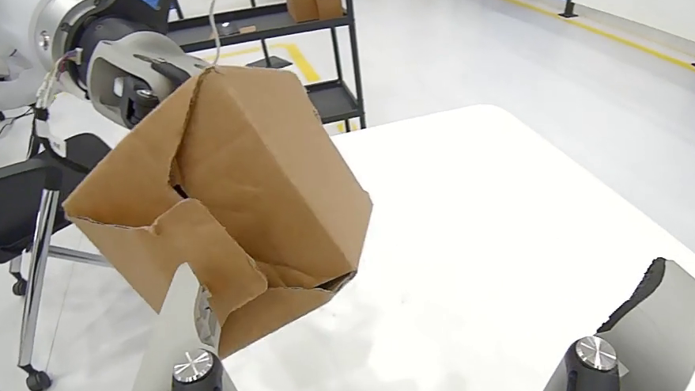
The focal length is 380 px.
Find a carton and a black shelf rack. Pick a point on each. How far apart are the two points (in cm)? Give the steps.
Carton: at (231, 182), depth: about 14.1 cm
Black shelf rack: at (340, 104), depth: about 153.9 cm
Difference in the image plane: about 58.2 cm
Depth difference = 153.9 - 14.1 = 139.8 cm
Straight-line distance = sqrt(difference in the image plane^2 + depth difference^2) = sqrt(58.2^2 + 139.8^2) = 151.4 cm
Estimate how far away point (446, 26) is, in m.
3.152
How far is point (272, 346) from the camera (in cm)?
40.4
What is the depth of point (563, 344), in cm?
37.7
